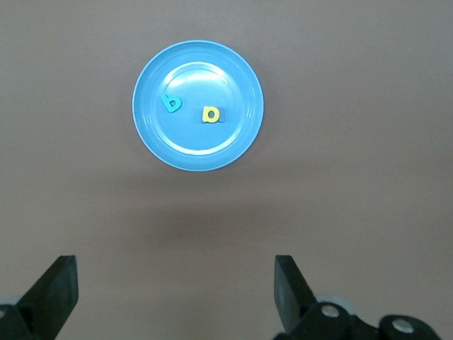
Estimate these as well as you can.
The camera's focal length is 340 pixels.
The estimated width of the blue plate at column 198, row 105 is 8 inches.
From the lens, the blue plate at column 198, row 105 is about 21 inches away.
